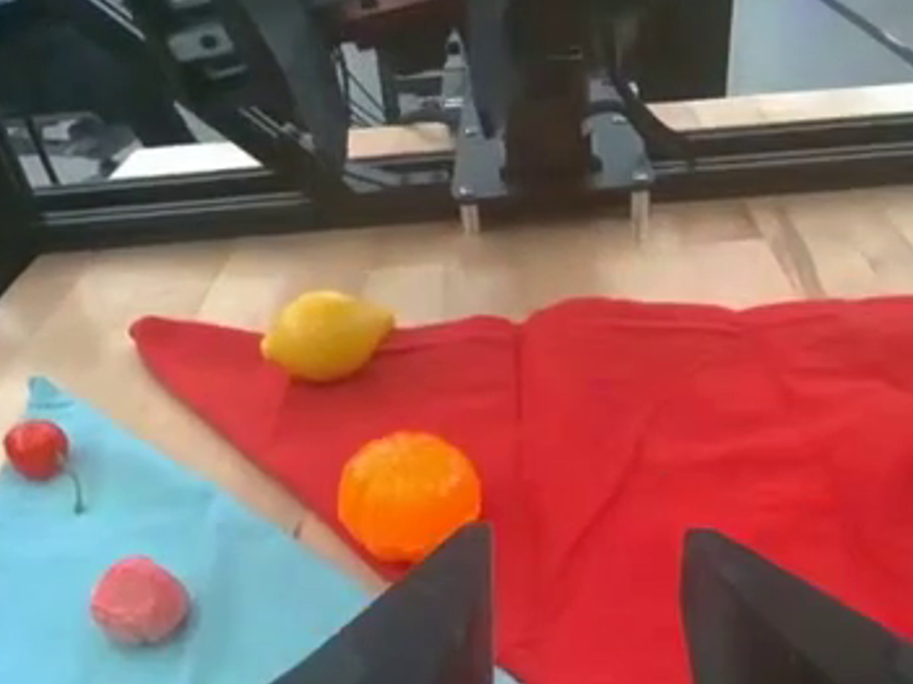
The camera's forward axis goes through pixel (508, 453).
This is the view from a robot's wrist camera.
With x right, y down, z forward as the camera axes, give the position of the lemon relative to the gripper's fingertips in millimeters.
Answer:
-91, -72, 284
